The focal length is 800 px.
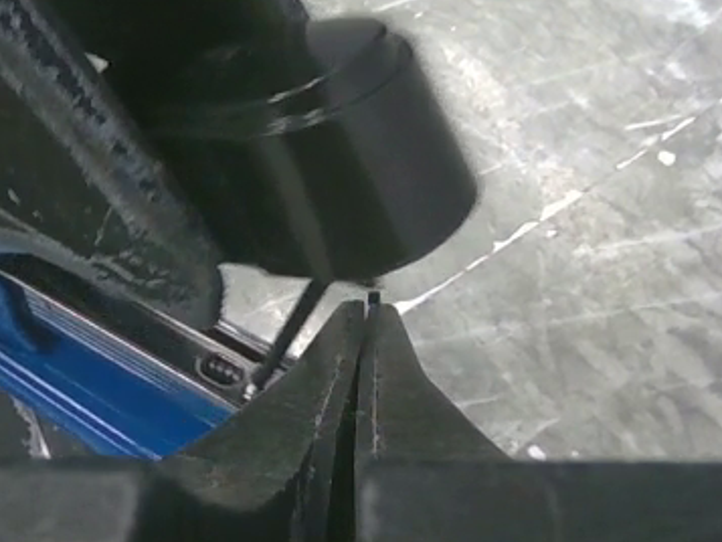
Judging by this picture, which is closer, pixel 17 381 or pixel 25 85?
pixel 25 85

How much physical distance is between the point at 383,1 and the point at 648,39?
0.134 m

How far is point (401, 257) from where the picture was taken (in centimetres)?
9.9

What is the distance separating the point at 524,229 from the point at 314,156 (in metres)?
0.279

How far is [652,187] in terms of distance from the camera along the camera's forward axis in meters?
0.347

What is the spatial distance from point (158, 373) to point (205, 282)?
0.070m

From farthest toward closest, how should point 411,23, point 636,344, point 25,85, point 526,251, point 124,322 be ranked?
point 411,23
point 526,251
point 636,344
point 124,322
point 25,85

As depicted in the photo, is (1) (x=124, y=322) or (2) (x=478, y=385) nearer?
(1) (x=124, y=322)

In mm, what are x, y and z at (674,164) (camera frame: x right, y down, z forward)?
(140, -47, 346)

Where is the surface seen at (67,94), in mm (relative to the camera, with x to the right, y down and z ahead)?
(-32, -20, 88)

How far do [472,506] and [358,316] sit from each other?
0.339 feet

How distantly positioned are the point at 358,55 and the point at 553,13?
1.037 feet

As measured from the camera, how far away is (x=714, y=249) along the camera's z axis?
1.096 ft

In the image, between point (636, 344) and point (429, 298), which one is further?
point (429, 298)

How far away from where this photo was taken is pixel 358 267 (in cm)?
9.9

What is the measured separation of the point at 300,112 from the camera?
0.293 feet

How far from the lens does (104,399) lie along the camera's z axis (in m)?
0.169

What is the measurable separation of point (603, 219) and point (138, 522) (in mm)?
339

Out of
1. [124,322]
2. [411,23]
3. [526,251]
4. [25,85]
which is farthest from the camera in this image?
[411,23]

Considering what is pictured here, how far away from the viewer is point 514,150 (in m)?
0.368

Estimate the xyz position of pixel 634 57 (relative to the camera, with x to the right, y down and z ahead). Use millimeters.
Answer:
(128, -100, 362)

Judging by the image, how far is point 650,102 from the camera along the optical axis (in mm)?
355

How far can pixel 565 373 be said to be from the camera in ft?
1.117
